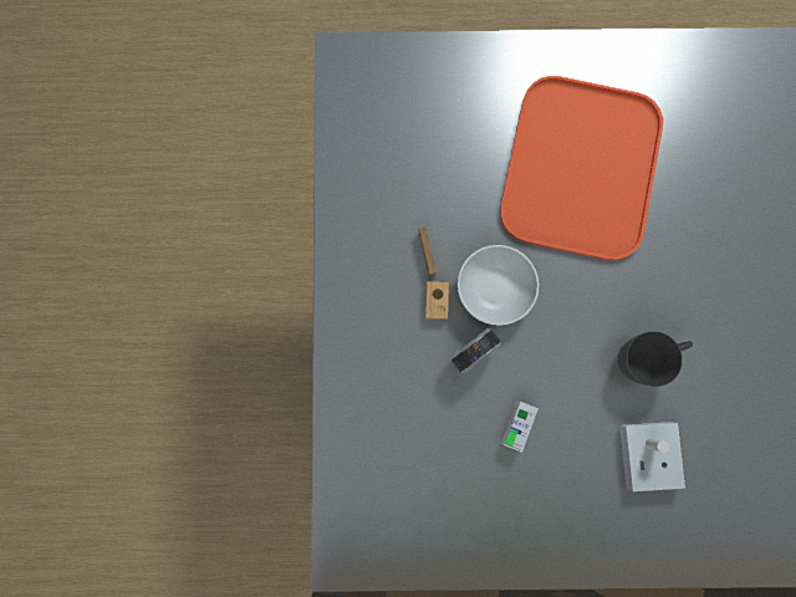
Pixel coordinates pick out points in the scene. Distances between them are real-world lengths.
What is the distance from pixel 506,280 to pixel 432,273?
~13.3 centimeters
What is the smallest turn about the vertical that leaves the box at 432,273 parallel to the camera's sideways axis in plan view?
~77 degrees
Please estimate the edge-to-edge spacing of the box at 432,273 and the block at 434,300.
~1.1 centimeters
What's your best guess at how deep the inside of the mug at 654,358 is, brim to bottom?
~6.7 centimeters
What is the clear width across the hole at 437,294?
~1.9 centimeters
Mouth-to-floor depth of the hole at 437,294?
~1.7 centimeters
